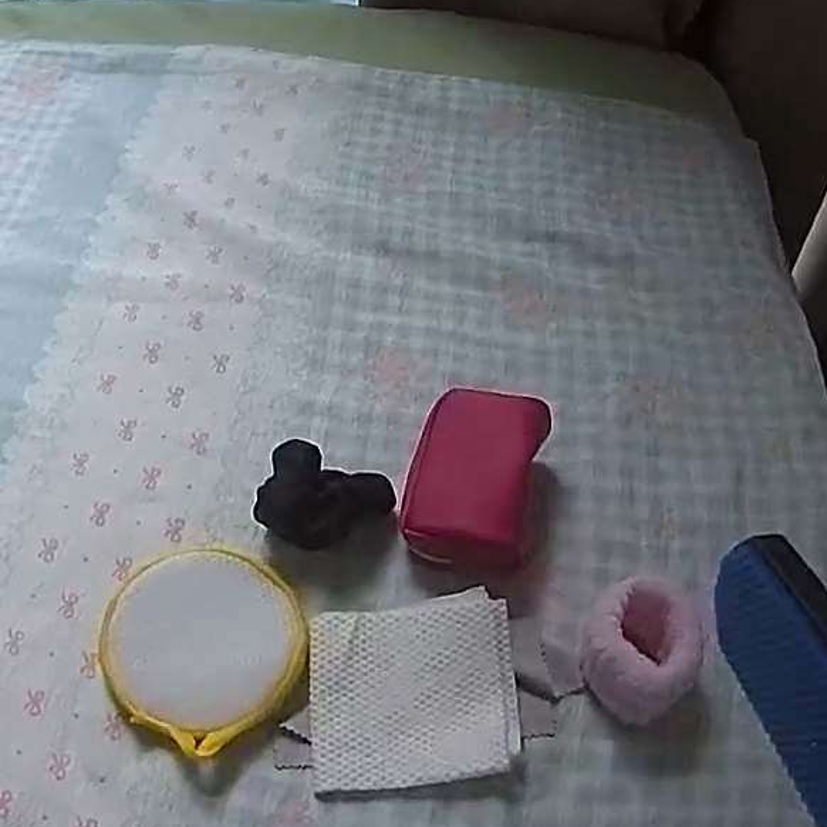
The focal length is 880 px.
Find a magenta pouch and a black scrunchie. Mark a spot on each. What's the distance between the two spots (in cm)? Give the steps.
Magenta pouch: pixel (471, 479), depth ≈ 45.8 cm
Black scrunchie: pixel (321, 493), depth ≈ 46.6 cm
Offset across the image ≈ 8.1 cm
Depth offset = 46.6 - 45.8 = 0.8 cm
Distance = √(offset across the image² + depth offset²) = √(8.1² + 0.8²) = 8.1 cm
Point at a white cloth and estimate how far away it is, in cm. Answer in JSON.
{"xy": [414, 692], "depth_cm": 41.4}
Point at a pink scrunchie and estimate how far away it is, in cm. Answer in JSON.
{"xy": [644, 650], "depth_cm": 40.2}
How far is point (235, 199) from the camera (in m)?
0.68
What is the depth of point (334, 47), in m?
0.82
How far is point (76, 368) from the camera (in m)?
0.57
